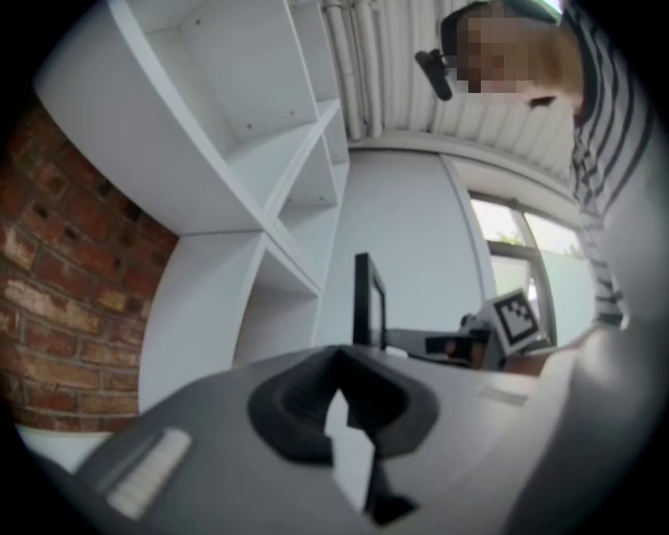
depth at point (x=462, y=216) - 0.858 meters
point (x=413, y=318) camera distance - 0.660 meters
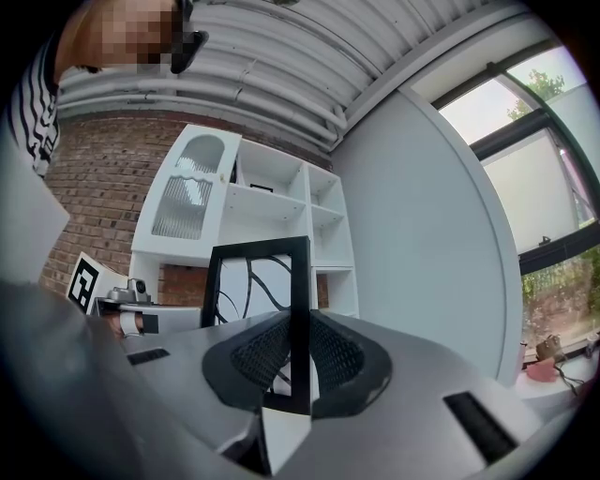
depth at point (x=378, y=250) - 0.982 meters
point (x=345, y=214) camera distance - 0.908 meters
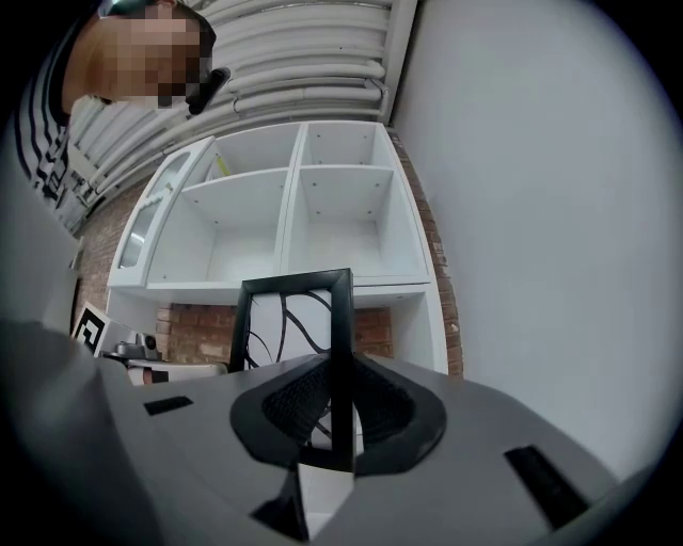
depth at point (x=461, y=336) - 0.527 meters
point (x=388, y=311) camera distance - 0.484 meters
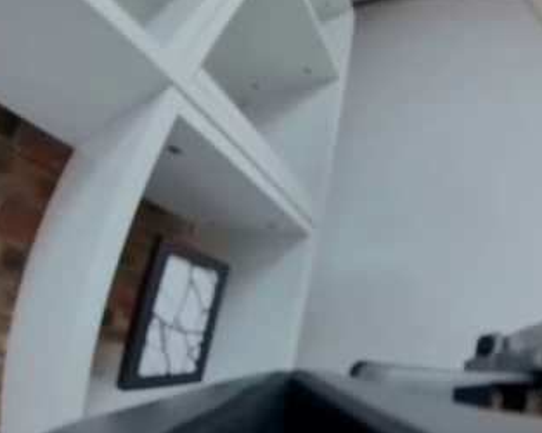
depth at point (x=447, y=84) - 0.581 meters
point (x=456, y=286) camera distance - 0.448 meters
